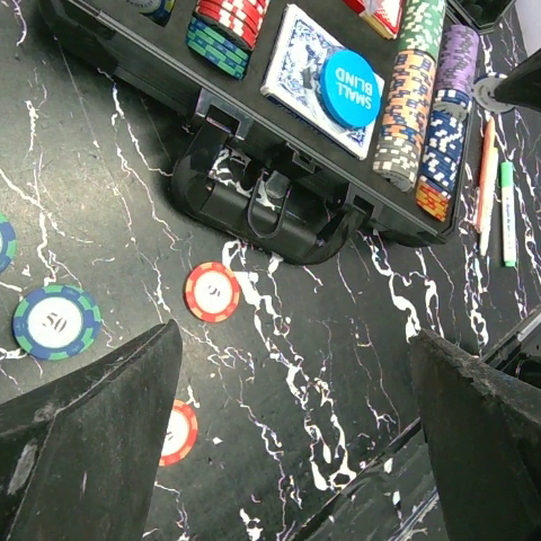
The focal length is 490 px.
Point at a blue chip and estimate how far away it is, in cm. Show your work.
Location: (346, 79)
Edges: (339, 52), (360, 128)
Apparent span = √((360 − 339)² + (128 − 52)²) = 79 px
Actual span ≈ 4.9 cm
Distance from the camera = focal length × actual span / apparent span = 490 × 4.9 / 79 = 30.4 cm
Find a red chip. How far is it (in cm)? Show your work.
Location: (184, 425)
Edges: (175, 462), (188, 405)
Apparent span = √((188 − 175)² + (462 − 405)²) = 58 px
Actual span ≈ 3.5 cm
Distance from the camera = focal length × actual span / apparent span = 490 × 3.5 / 58 = 29.6 cm
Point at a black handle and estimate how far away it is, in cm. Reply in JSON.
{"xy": [207, 200], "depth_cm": 30.6}
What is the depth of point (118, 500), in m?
0.101
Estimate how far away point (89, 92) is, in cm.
28.4
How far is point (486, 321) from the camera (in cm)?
53.4
